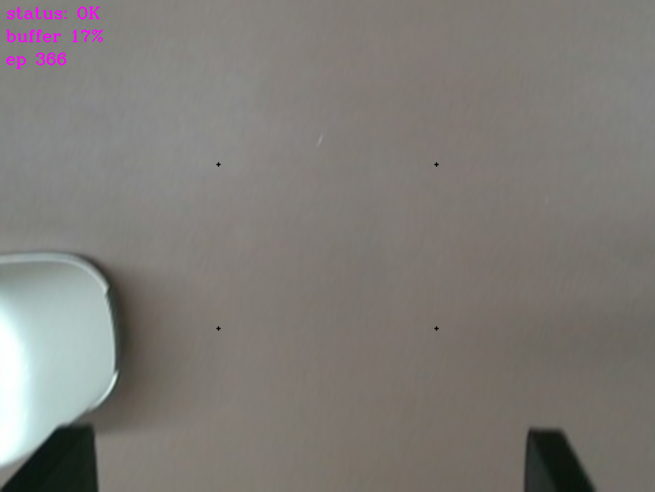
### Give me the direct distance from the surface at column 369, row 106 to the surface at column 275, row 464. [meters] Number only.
0.32

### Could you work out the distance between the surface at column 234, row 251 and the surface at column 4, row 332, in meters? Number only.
0.20

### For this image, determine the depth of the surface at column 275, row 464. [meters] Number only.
0.64

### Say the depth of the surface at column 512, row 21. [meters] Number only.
0.59

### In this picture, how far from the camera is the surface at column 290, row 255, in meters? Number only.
0.63

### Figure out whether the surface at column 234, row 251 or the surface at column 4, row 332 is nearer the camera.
surface at column 4, row 332

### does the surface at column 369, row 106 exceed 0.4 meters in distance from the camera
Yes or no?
yes

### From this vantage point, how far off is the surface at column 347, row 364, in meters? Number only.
0.63

